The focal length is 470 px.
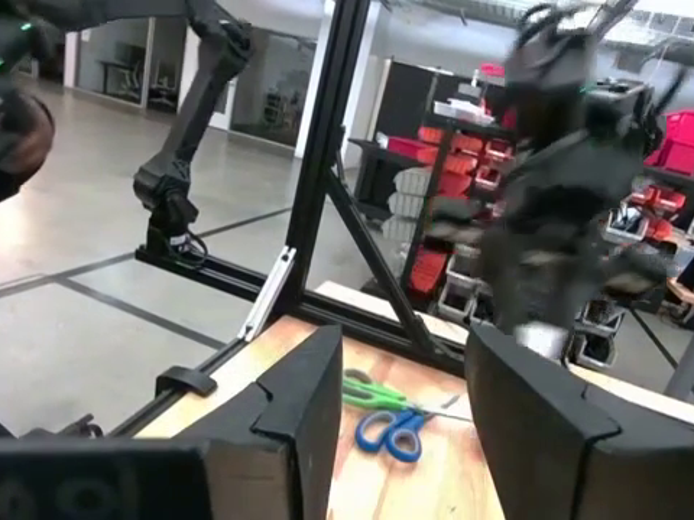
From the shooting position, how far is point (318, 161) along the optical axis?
2.134 feet

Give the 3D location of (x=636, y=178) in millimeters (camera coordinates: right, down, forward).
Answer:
(218, -61, 342)

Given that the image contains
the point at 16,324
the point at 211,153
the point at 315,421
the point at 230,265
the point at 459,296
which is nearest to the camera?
the point at 315,421

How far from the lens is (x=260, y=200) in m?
4.375

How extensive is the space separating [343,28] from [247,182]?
4269 mm

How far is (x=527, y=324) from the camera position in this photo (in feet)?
1.056

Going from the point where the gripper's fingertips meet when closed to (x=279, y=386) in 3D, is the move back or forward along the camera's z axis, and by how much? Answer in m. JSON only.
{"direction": "back", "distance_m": 0.036}

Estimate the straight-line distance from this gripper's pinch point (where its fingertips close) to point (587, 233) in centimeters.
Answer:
28.5

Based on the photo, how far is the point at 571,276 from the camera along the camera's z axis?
330 mm

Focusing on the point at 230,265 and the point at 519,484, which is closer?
the point at 519,484

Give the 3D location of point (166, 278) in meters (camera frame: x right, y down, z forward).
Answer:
(-1.030, 0.104, 2.690)

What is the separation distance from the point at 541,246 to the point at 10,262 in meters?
2.840

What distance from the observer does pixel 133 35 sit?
5.533 meters

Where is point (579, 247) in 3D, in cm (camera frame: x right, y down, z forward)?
(17.0, -0.9, 33.5)

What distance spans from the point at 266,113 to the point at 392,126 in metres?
1.748

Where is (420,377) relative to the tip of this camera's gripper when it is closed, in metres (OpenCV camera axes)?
(0.088, 0.144, 0.533)

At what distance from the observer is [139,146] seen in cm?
529.0

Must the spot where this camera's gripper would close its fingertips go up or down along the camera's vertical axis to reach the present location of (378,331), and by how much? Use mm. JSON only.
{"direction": "down", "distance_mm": 90}

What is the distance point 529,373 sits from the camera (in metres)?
0.077

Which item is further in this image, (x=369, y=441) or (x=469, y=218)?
(x=369, y=441)

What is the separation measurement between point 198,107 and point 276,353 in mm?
384

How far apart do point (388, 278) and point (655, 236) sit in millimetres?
1838

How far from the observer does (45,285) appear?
2318mm

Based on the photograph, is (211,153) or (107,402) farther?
(211,153)

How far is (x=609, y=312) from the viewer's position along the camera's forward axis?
2070mm

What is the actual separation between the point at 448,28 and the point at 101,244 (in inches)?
154.63

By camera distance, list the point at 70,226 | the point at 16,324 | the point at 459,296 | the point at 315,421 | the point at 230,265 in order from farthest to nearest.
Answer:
1. the point at 70,226
2. the point at 459,296
3. the point at 16,324
4. the point at 230,265
5. the point at 315,421
